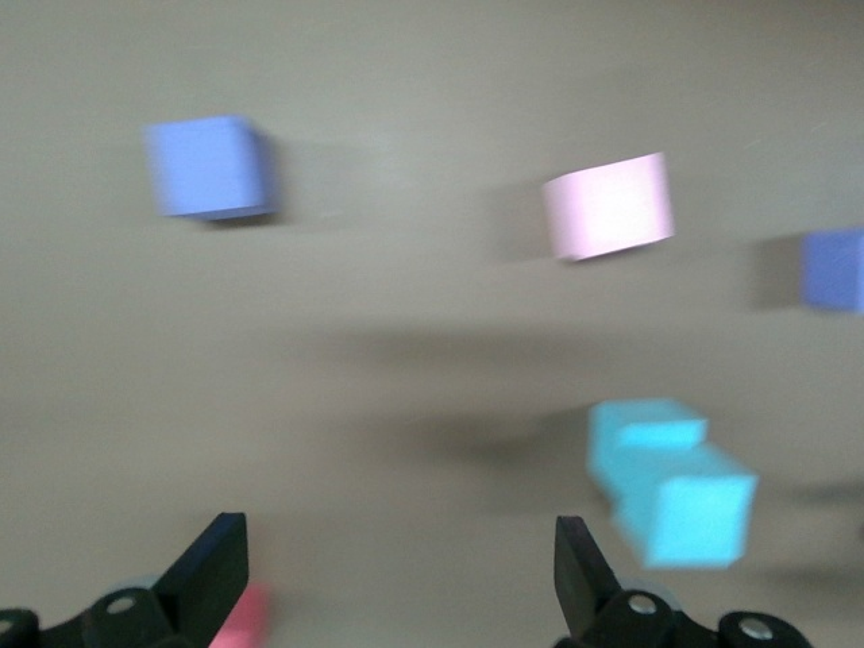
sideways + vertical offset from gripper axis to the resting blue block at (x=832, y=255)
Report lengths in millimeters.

right: 317 millimeters / up: 98 millimeters

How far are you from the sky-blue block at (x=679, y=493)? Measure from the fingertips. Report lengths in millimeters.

236 millimeters

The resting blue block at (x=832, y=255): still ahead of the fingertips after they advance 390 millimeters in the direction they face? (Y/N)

N

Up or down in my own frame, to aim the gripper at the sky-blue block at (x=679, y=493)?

down

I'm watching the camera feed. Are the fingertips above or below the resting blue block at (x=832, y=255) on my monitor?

below

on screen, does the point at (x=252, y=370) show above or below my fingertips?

above

